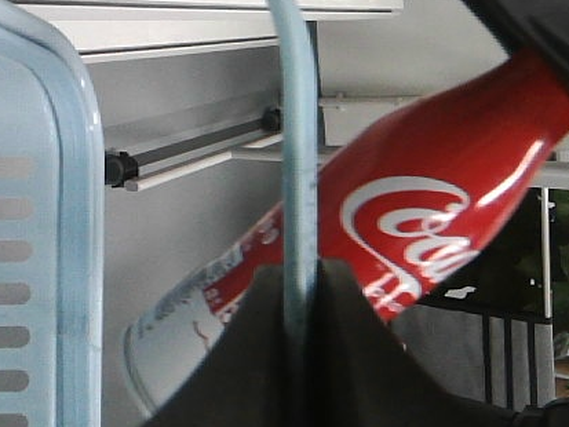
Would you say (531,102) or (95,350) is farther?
(95,350)

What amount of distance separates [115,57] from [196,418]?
101.9 centimetres

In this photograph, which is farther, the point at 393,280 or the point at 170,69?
the point at 170,69

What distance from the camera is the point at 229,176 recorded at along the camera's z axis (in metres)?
1.542

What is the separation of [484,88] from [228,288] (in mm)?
97

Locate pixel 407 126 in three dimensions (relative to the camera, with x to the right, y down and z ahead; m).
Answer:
(0.038, -0.027, 0.209)

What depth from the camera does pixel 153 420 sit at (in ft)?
0.259

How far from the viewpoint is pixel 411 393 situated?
79mm

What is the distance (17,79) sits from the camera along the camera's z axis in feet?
0.885

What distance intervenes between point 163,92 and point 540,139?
119.5 cm

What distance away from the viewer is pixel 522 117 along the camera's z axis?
0.198m

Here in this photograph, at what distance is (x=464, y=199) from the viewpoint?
20.1 cm

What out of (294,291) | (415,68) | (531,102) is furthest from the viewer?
(415,68)

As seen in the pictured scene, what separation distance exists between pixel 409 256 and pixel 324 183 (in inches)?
1.32

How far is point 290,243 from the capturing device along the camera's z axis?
0.110 meters

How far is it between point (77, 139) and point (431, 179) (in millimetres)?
151

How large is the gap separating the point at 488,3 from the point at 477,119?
34 millimetres

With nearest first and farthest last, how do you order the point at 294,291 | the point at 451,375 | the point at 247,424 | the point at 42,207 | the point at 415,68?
the point at 247,424 → the point at 294,291 → the point at 42,207 → the point at 451,375 → the point at 415,68

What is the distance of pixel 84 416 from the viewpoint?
1.028 feet

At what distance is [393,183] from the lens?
20.4cm

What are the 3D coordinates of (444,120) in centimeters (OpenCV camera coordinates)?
(4.8, -2.8, 20.4)

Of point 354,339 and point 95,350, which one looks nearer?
point 354,339

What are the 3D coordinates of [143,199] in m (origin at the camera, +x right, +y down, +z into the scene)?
(-0.270, -0.029, 1.327)
